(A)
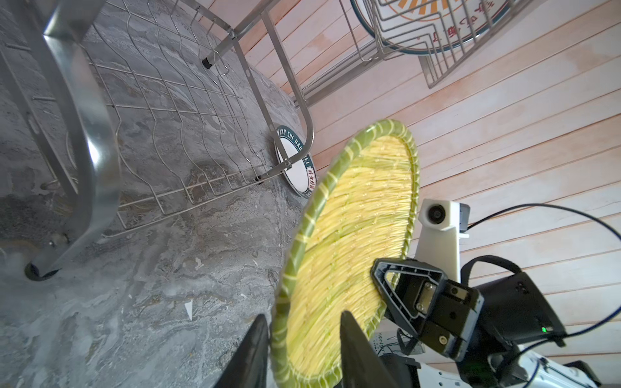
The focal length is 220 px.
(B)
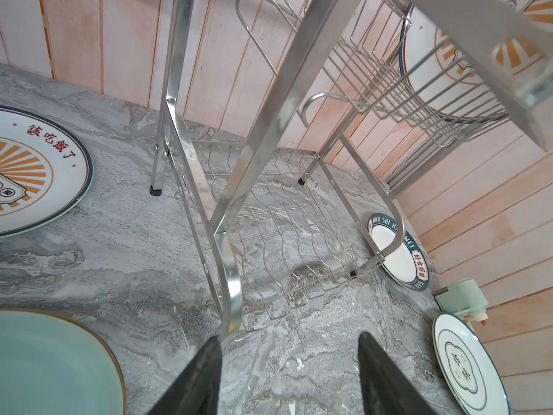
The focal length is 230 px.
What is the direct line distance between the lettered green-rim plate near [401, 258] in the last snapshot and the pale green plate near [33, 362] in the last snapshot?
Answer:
63.7 cm.
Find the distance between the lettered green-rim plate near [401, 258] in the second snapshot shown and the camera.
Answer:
56.7 cm.
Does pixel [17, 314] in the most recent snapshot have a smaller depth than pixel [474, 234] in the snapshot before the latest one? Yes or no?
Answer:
Yes.
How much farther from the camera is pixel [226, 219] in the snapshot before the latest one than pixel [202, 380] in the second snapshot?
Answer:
26.4 cm.
